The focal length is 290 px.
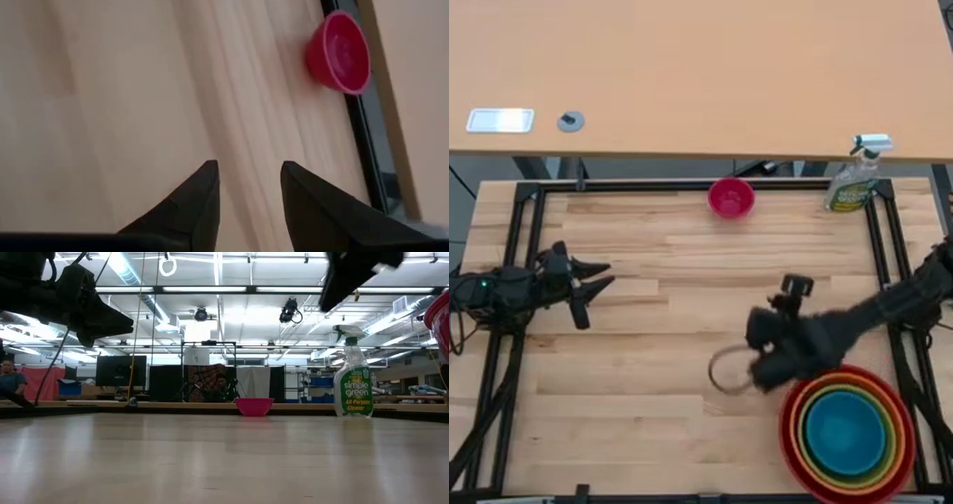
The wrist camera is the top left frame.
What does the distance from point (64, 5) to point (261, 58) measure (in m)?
0.22

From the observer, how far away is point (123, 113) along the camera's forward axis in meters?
0.25

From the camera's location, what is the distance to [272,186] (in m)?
0.35

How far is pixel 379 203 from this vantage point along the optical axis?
47.8 cm

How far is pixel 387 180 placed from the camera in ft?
1.63

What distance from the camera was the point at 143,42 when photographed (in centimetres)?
27.1

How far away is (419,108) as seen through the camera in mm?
555

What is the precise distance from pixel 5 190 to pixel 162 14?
0.20 metres

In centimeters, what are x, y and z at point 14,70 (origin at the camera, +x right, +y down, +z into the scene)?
(-15.2, -4.0, 20.7)

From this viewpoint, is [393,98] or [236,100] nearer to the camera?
[236,100]

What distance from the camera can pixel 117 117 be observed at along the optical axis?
0.25 metres

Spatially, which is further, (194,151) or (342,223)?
(194,151)

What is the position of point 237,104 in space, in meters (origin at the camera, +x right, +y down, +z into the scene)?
(0.015, -0.025, 0.332)

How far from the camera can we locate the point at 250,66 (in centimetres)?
35.1

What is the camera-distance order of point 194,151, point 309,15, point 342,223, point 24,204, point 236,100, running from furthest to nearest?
point 309,15
point 236,100
point 194,151
point 24,204
point 342,223

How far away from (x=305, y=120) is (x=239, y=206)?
0.16 metres

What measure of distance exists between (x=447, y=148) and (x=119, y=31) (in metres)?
0.68

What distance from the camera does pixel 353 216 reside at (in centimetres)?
6.5

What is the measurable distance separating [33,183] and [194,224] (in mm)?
196

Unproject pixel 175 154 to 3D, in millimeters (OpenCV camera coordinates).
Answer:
(-46, 27, 278)

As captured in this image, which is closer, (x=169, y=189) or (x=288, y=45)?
(x=169, y=189)

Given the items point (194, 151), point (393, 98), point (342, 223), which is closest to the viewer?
point (342, 223)

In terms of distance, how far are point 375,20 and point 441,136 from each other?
298 mm
